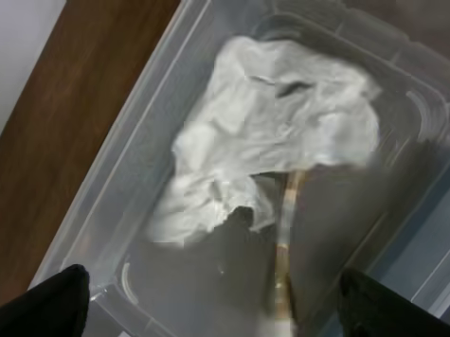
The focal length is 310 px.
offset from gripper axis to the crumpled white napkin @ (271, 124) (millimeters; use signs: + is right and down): (42, -8)
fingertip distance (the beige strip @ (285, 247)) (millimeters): 159
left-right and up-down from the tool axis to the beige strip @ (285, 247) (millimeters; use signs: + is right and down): (57, 84)
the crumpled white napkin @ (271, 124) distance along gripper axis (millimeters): 145
